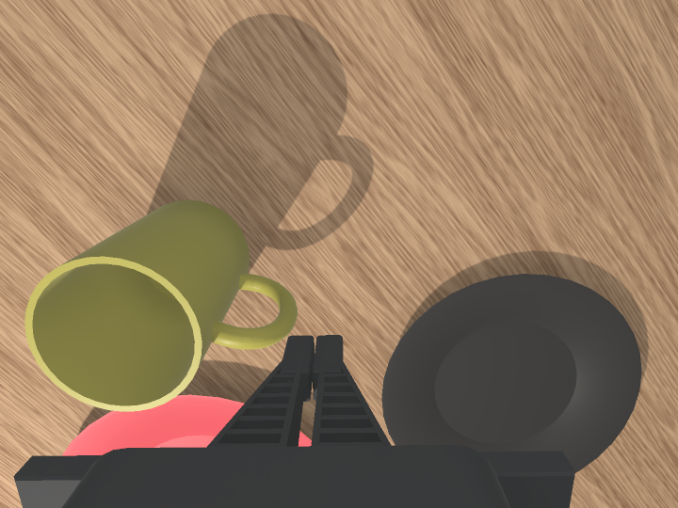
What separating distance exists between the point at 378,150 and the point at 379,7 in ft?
0.252

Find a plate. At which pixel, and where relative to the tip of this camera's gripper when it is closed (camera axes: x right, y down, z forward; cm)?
[515,371], offset (13.1, 5.2, 17.0)

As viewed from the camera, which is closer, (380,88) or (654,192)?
(380,88)

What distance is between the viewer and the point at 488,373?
316 mm

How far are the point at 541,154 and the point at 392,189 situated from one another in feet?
0.303

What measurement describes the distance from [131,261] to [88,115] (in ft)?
0.451

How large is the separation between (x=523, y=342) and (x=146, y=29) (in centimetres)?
30.3

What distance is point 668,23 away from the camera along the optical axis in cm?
25.0

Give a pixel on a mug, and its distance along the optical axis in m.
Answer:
(137, 321), 0.255 m

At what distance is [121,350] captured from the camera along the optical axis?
0.753ft

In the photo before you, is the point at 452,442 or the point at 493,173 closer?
the point at 493,173

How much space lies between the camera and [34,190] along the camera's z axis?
276 millimetres

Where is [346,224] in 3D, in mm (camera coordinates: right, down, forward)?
(4, -19, 285)

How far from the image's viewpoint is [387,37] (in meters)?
0.251

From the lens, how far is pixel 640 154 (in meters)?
0.273

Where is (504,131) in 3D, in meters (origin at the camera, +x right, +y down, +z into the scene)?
(0.098, -0.073, 0.268)

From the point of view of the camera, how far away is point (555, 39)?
25.2 centimetres

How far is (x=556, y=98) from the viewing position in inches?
10.32

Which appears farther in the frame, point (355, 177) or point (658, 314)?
point (658, 314)
